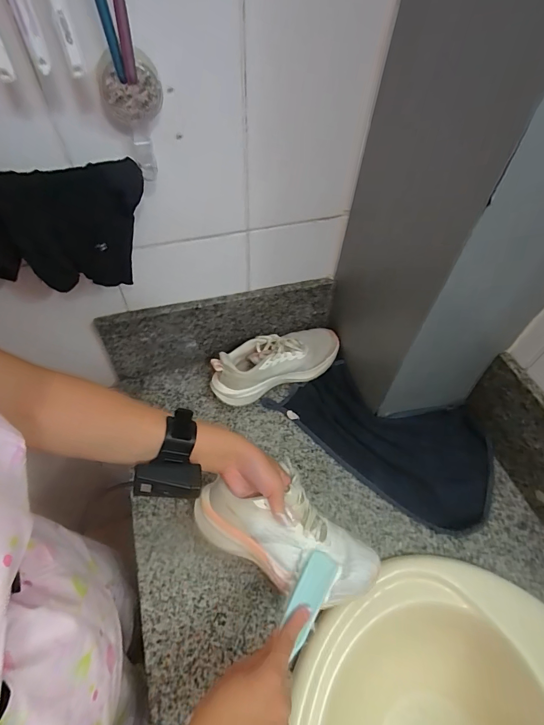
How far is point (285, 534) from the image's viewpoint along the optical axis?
462 mm

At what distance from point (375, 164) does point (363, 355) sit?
1.073 feet

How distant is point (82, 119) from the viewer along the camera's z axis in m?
0.38

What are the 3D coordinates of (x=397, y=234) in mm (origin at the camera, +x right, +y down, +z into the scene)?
(198, -201, 581)

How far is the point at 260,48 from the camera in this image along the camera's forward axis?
1.757 ft

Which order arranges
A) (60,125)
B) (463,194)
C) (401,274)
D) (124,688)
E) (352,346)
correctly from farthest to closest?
(352,346) → (401,274) → (463,194) → (124,688) → (60,125)

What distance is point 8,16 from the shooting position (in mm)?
292

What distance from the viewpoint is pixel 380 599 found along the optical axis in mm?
493

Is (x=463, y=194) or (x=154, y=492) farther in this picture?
(x=463, y=194)

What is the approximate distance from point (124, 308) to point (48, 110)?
0.27 m

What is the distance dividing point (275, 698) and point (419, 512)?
0.32 m

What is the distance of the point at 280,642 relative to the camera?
1.216 ft

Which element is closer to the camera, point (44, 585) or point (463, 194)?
point (44, 585)

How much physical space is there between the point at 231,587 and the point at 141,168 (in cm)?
51.9

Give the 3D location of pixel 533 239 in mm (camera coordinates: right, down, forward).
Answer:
(288, -136, 406)

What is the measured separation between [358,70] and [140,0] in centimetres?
30.5

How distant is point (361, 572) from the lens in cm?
45.0

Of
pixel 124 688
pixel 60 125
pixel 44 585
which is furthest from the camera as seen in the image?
pixel 124 688

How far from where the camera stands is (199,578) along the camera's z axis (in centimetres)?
49.7

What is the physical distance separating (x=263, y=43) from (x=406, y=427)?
618 mm

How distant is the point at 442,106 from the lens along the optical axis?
0.38 metres

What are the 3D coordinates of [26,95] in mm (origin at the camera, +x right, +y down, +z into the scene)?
(-230, -251, 346)

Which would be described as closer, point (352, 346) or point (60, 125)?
point (60, 125)
